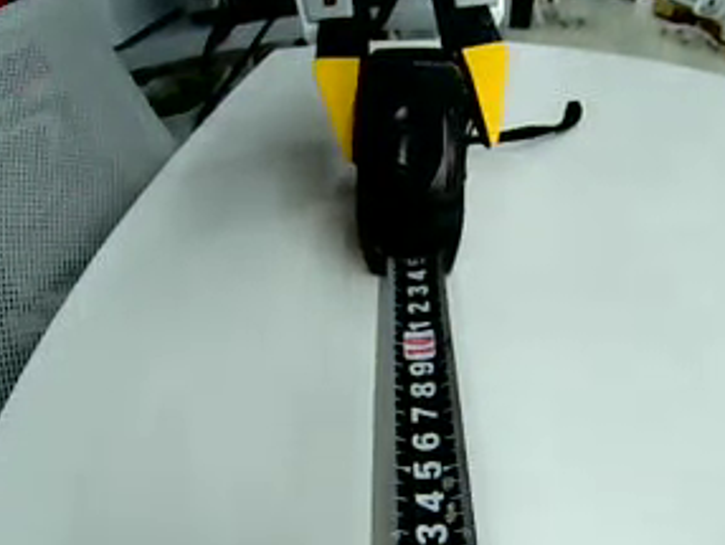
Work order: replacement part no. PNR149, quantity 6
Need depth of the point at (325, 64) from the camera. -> 0.237 m
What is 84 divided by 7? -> 84 divided by 7 is 12.
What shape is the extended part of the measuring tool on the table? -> It is a long, narrow, straight strip.
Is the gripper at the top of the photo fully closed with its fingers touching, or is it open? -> It is open, with its fingers apart on either side of a black object.
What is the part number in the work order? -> PNR149
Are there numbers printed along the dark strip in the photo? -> Yes, numbers are printed along the strip.
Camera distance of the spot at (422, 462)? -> 0.145 m
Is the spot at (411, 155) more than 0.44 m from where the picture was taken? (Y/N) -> N
